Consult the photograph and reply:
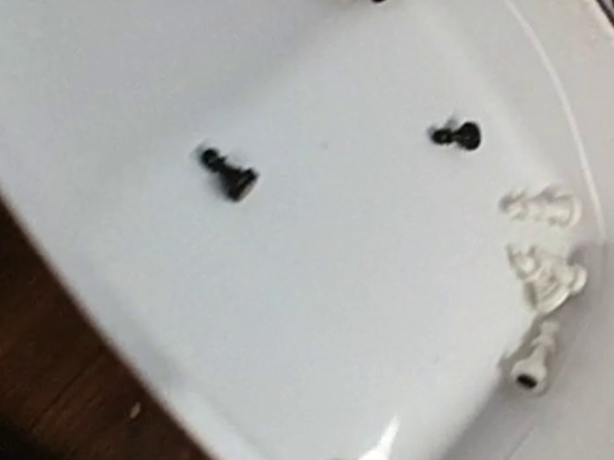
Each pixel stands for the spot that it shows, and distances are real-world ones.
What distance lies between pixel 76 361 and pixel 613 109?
0.288m

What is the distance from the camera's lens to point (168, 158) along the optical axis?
25.1cm

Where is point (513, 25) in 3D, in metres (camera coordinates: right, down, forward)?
(0.109, -0.115, 0.323)

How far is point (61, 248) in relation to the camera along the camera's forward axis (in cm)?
14.9

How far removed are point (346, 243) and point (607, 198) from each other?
0.165 meters

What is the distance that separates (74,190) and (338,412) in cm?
13.8

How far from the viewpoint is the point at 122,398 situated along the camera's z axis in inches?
8.65

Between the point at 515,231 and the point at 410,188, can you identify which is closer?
the point at 410,188

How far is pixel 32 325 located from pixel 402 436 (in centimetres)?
16.0

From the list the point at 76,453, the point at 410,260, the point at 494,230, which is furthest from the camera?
the point at 494,230

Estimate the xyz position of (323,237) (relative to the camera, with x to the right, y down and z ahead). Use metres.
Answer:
(0.007, 0.003, 0.274)

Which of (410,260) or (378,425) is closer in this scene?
(378,425)

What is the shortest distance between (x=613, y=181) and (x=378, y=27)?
15.6cm

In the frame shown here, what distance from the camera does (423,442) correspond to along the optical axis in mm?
267

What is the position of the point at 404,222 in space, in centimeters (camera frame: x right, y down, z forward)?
(4.6, -0.4, 29.5)

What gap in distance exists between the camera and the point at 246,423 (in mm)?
235

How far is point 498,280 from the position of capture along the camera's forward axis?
1.021 feet

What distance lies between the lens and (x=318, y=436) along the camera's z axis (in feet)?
0.809

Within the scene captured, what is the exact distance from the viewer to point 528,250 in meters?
0.327

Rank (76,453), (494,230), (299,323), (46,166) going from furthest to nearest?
(494,230)
(299,323)
(46,166)
(76,453)

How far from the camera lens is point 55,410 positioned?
0.208 m

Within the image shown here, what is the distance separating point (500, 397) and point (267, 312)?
126 mm

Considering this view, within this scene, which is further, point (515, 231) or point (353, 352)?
point (515, 231)
